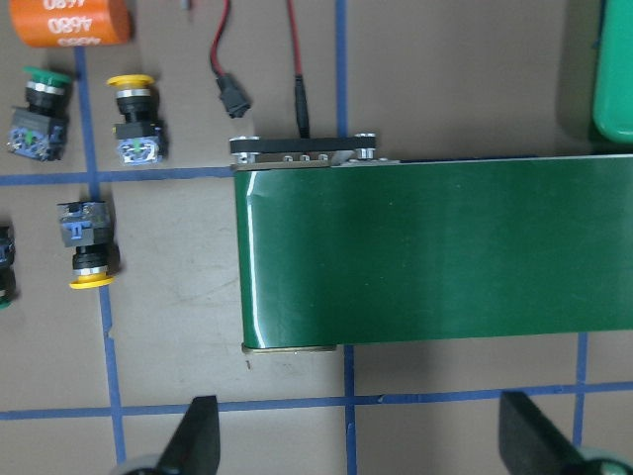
Which is closer to the camera if you compare point (358, 416) and point (568, 451)? Answer in a sentence.
The nearer one is point (568, 451).

In terms of depth, which comes first from the camera: point (41, 360) or point (387, 197)? Answer in a sentence.
The nearer one is point (387, 197).

How far from the camera would you say point (591, 158) is, in centimeters? Round it. Tell me briefly.
About 38 centimeters.

depth of point (568, 23)
Give it in centimeters. Round it. Tell me briefly.
Depth: 43 centimeters.

what is distance of point (436, 72) to the camera
Give it in centimeters. Round it. Tell me briefly.
Close to 43 centimeters.

Any idea how far point (591, 158) is from point (387, 197), in centimeters? Round it. Tell me briefly.
Around 17 centimeters, point to point.

